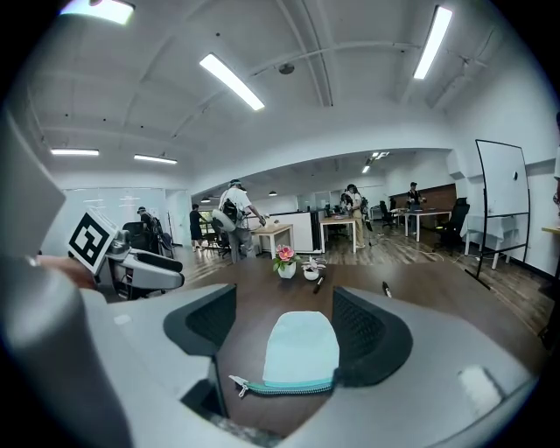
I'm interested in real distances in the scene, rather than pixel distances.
(1) How distant is the point at (x=254, y=174) from the point at (x=405, y=233)? Reply in plain English.
Solution: I'd say 4.46 meters.
(2) How distant is the point at (x=309, y=152) from the point at (x=224, y=241)? Reply in plain English.
Solution: I'd say 2.87 meters.
(3) How distant is the point at (x=181, y=145) from the point at (x=318, y=103)? Reply in plain English.
Solution: I'd say 3.94 meters.
(4) Which lies at the greater depth: the point at (x=318, y=103) or the point at (x=405, y=233)? Reply in plain English.
Solution: The point at (x=405, y=233), I'd say.
(5) More than 1 meter between the camera and the point at (x=224, y=241)?
Solution: Yes
(6) The point at (x=243, y=243) or the point at (x=181, y=145), which one's closer? Reply in plain English.
Solution: The point at (x=243, y=243), I think.
(7) Give me the range from the camera to the point at (x=309, y=152). Reply in plain English.
Solution: About 2.56 meters.
